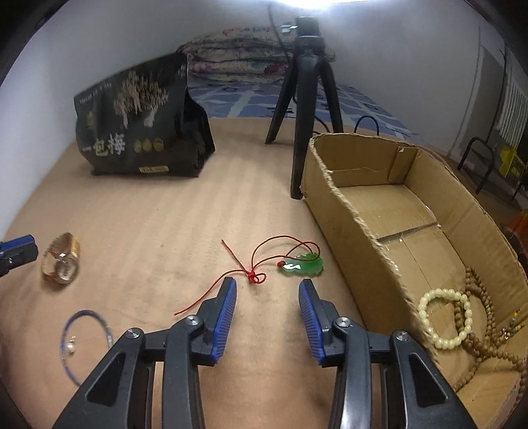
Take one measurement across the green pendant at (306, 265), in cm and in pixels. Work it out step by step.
Actual span: about 3.2 cm
Edges: (282, 270), (322, 262)
Span in the image = sqrt((322 - 282)^2 + (270 - 262)^2) = 41 px
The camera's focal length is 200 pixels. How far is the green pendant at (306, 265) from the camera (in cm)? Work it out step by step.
Depth = focal length * actual span / span in the image = 200 * 3.2 / 41 = 15.6 cm
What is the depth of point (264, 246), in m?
0.164
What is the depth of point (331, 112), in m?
0.213
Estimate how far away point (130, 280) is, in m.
0.136
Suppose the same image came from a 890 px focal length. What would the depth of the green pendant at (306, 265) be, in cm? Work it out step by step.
Depth = focal length * actual span / span in the image = 890 * 3.2 / 41 = 69.5 cm
